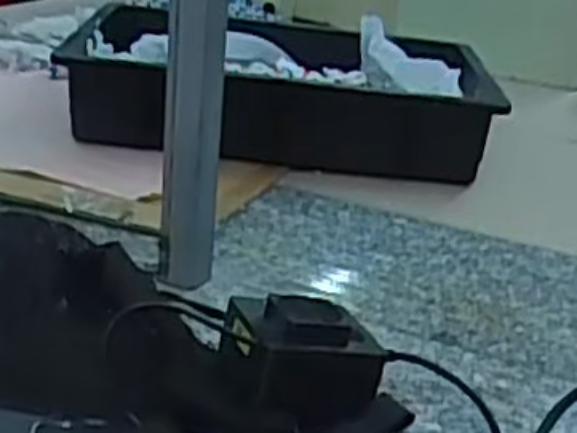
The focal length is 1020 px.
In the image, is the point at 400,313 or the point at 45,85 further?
the point at 45,85

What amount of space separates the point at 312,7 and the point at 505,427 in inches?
54.96

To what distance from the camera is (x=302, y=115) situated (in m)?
1.02

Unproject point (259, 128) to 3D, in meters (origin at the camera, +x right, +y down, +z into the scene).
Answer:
(-0.028, -0.086, 1.006)

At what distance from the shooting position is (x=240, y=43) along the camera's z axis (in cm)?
127.1

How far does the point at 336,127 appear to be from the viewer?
40.58 inches

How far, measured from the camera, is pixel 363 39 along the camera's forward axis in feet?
4.22

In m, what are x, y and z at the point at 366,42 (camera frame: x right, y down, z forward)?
(0.098, -0.217, 1.285)

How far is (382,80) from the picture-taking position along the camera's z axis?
1.26 m

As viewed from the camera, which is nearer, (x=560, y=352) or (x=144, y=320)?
(x=144, y=320)

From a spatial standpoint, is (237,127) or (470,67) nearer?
(237,127)

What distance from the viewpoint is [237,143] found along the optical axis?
1.02m

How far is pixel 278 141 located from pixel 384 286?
27.2 cm

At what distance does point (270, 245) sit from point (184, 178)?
0.539ft

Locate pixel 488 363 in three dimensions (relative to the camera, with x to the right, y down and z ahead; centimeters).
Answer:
(13.5, 9.9, 68.8)

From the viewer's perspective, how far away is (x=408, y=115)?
3.381ft

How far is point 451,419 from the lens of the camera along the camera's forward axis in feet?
2.00

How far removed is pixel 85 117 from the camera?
1.05 meters

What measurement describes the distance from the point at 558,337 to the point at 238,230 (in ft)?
0.95

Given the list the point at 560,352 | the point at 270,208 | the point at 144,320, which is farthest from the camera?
the point at 270,208

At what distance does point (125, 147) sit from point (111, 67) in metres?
0.09

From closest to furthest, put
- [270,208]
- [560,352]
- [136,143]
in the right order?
[560,352]
[270,208]
[136,143]

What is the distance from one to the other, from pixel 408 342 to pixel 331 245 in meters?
0.19
